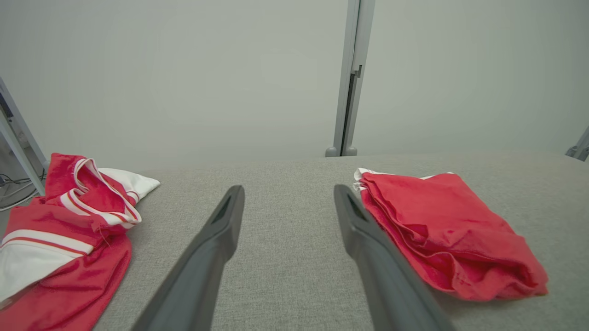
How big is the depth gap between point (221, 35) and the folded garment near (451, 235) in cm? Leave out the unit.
40.7
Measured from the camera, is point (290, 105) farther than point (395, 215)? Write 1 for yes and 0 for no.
1
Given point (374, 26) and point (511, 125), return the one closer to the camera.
point (374, 26)
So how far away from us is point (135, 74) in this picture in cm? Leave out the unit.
62.0
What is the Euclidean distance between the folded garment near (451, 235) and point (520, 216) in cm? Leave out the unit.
21.0
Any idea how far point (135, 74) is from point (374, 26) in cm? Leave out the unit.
68.2
